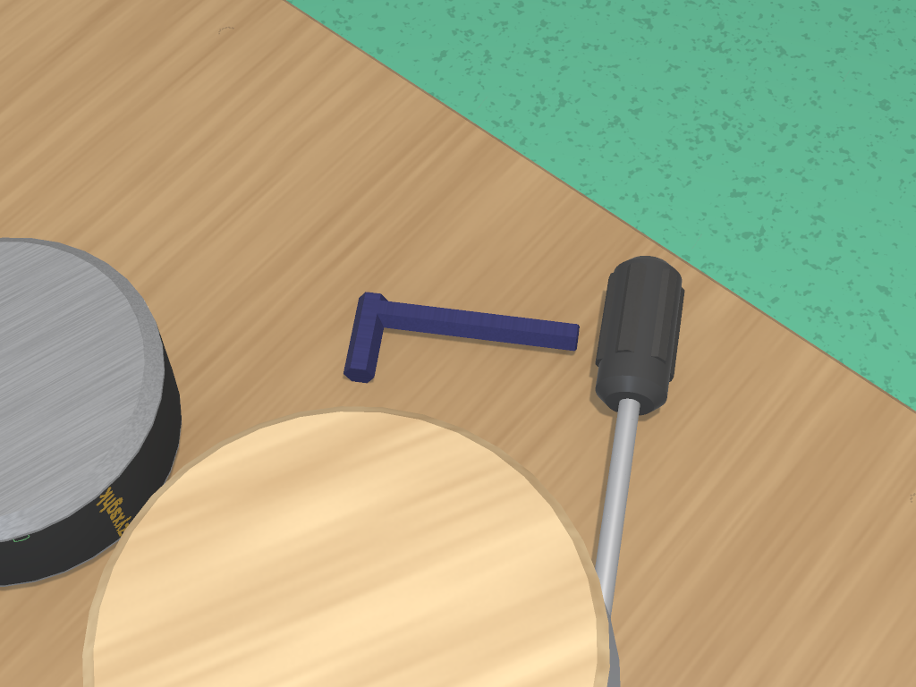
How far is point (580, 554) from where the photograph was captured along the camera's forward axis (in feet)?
0.722

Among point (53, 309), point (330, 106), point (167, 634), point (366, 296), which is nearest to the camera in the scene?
point (167, 634)

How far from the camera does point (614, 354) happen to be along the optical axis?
37.8 centimetres

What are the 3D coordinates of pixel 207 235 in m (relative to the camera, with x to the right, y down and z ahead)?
(-0.071, -0.031, 0.417)

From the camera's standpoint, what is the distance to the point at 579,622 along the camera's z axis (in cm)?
21.4

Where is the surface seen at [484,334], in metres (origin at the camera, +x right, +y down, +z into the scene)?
(0.007, -0.003, 0.395)

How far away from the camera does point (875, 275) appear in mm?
1225

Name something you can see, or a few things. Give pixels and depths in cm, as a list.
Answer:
- hex key (445, 324): 39.5 cm

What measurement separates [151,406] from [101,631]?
5.68 inches

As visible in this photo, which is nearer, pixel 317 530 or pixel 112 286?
pixel 317 530

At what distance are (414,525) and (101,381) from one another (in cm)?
15.5

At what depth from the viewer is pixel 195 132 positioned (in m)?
0.436

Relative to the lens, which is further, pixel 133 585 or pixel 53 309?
pixel 53 309

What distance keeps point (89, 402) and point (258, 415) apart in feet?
0.170

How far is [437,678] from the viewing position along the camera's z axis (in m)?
0.210

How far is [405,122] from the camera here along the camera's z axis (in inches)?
17.23

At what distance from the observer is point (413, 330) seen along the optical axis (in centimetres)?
39.7

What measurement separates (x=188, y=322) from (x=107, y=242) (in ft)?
0.119
